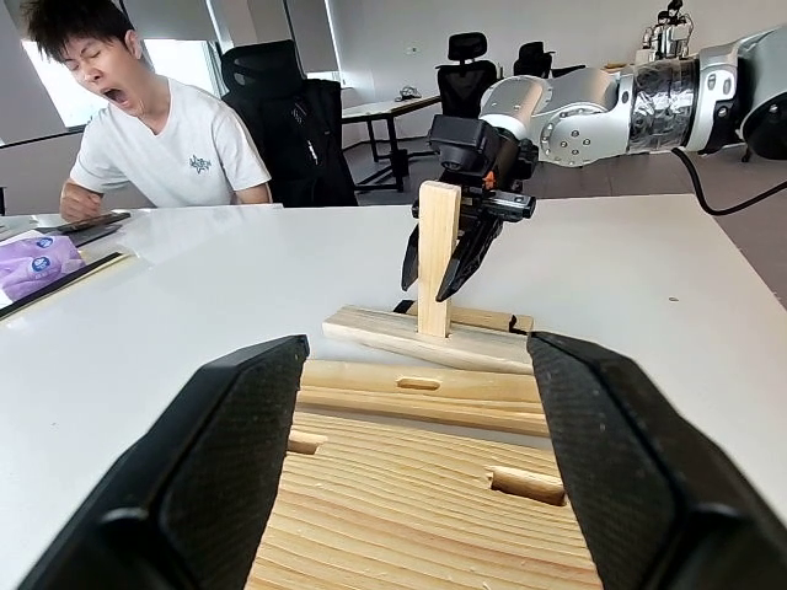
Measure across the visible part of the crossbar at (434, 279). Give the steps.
Actual size ≈ 12.2 cm
Edge pixels: (430, 336), (441, 182)
Size in pixels = sqrt((441 - 430)^2 + (336 - 182)^2) = 154 px
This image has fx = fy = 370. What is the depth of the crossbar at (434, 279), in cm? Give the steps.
Depth = focal length * actual size / size in pixels = 370 * 12.2 / 154 = 29.3 cm
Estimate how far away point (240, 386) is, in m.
0.07
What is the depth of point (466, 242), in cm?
28.0
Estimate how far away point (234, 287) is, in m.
0.48
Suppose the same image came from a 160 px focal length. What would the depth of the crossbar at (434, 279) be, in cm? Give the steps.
Depth = focal length * actual size / size in pixels = 160 * 12.2 / 154 = 12.7 cm
